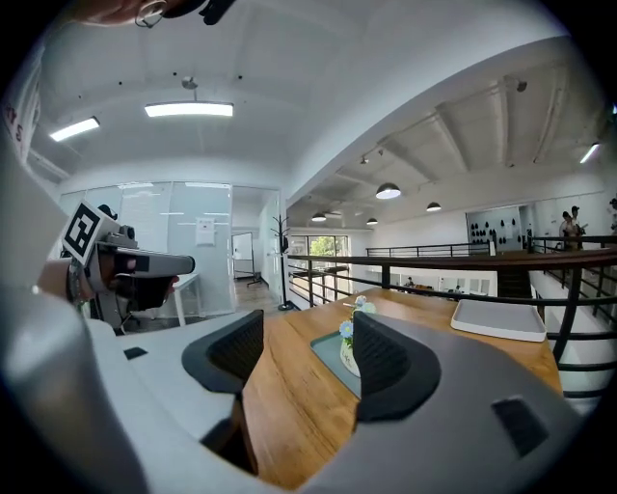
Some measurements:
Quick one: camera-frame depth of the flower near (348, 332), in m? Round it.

Maybe 0.30 m.

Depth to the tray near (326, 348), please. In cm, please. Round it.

That's 41 cm.

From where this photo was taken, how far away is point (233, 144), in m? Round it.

It's 2.48 m away.

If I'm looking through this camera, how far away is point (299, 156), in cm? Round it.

About 249 cm from the camera.

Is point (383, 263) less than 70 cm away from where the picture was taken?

No.

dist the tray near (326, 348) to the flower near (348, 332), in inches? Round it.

About 7 in, straight-line.

